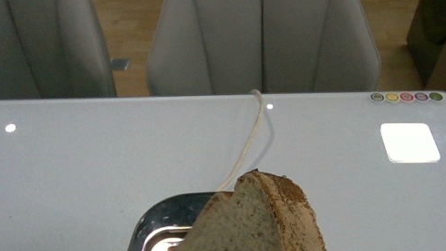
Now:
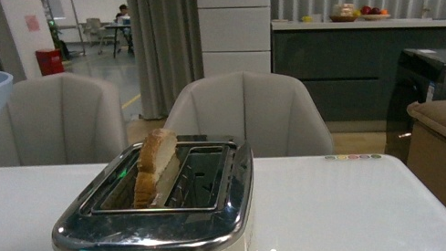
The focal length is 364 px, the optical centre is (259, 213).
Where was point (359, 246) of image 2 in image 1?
out of view
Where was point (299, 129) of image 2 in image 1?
[336, 38]
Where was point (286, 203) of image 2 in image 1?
[326, 187]
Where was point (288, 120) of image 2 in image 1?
[322, 22]
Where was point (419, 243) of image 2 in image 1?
out of view
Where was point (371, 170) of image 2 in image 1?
[430, 124]
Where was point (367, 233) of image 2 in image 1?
[426, 247]
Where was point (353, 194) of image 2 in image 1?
[408, 173]
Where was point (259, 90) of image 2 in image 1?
out of view
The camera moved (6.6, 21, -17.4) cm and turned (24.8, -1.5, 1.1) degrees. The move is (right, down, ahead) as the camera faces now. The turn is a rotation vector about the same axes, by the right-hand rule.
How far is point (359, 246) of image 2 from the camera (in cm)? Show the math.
Same point in image 1: out of view, so can't triangulate
Estimated depth ≈ 56.1 cm
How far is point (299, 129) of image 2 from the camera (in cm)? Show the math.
Same point in image 1: (336, 38)
Lens distortion: small
With the camera's turn undone = (336, 38) rotated by (-24.8, 1.5, -1.1) degrees = (336, 206)
Shift in y = 206 - 129 = 77 px
Pixels from centre = 206 - 213 = -7 px
Depth = (focal length * move down - pixels from centre * move ahead) / shift = (364 * 21 - (-7) * (-17.4)) / 77 = (7644 - 121.8) / 77 = 7522.2 / 77 = 97.7 cm
